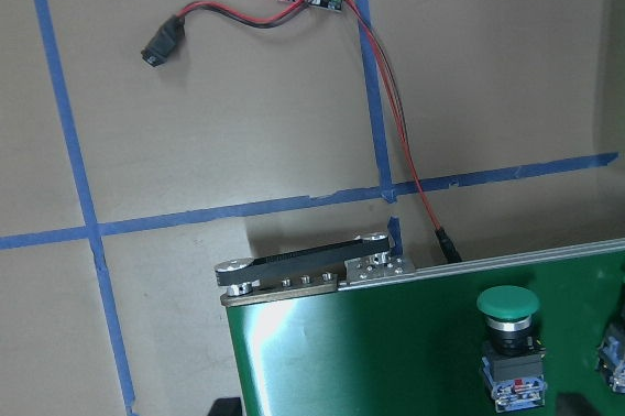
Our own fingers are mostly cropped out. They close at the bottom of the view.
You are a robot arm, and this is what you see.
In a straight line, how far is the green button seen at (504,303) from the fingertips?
188mm away.
